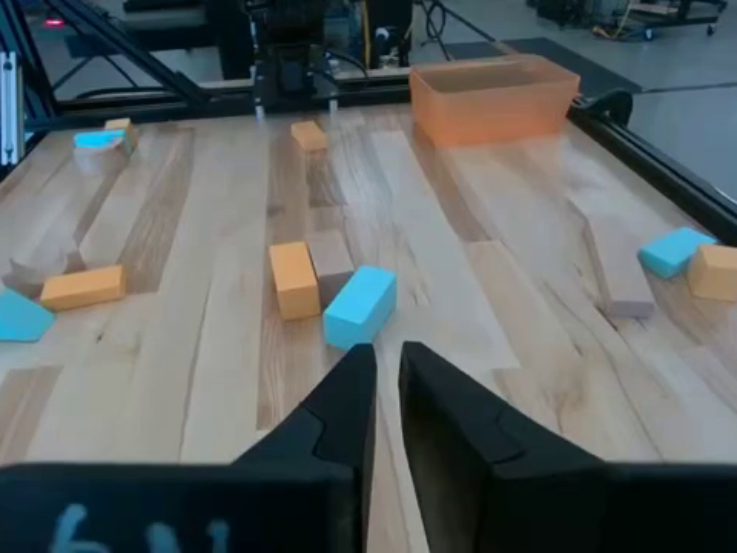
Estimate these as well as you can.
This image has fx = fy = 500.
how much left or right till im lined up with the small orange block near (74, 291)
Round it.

left: 22 cm

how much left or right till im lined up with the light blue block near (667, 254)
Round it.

right: 25 cm

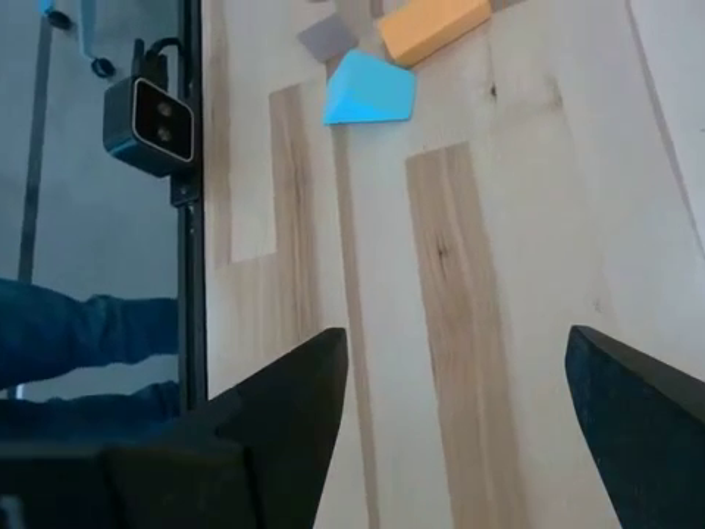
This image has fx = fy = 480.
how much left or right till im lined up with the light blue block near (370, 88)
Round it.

left: 4 cm

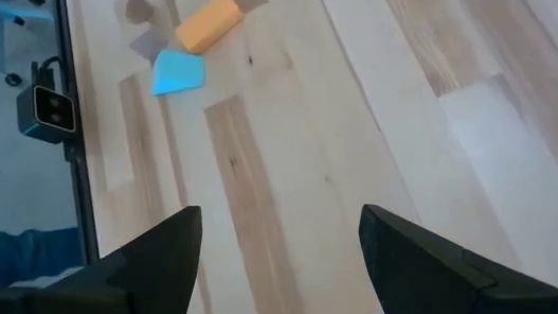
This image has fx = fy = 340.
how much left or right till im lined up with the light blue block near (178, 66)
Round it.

left: 8 cm

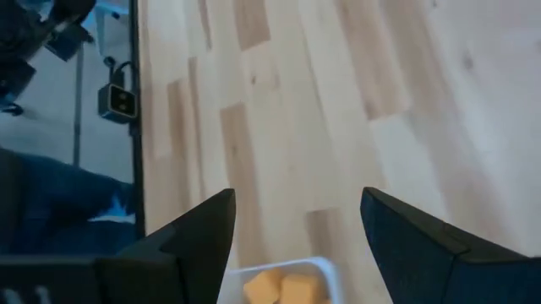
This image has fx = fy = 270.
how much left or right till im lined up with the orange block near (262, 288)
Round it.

left: 2 cm

